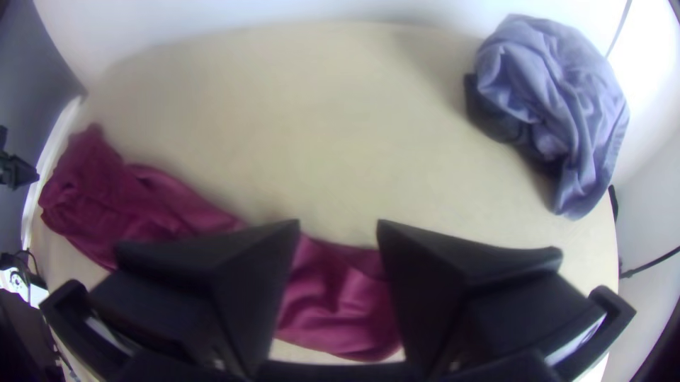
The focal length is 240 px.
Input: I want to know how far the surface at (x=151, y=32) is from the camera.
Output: 19.9 inches.
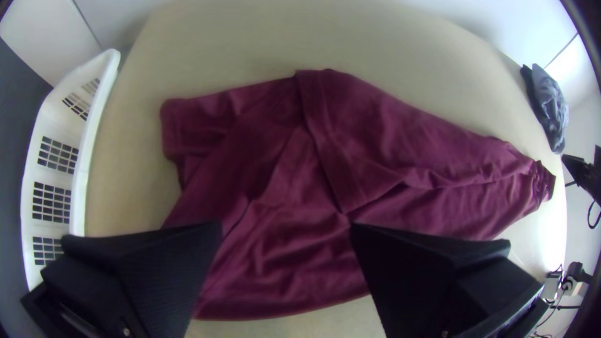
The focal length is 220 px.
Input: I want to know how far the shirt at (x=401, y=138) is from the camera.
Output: 7.9 inches.
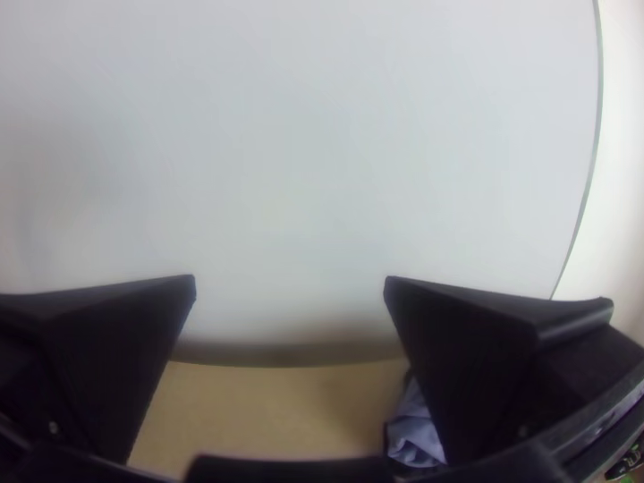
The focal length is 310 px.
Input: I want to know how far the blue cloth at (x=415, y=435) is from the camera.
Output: 12.3 inches.
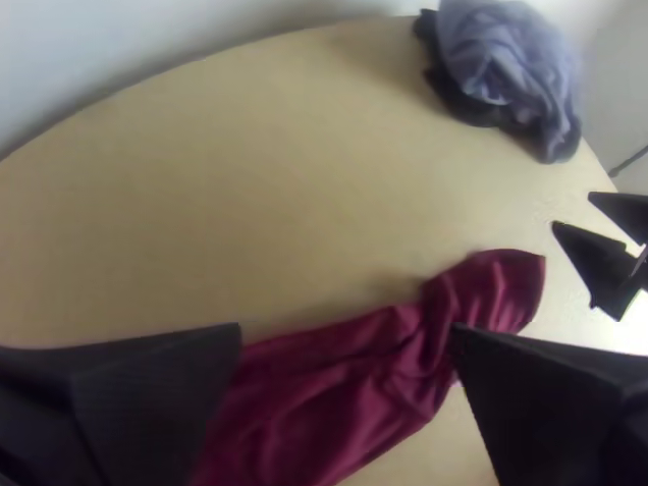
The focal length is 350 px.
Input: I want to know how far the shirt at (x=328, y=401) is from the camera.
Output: 9.6 inches.
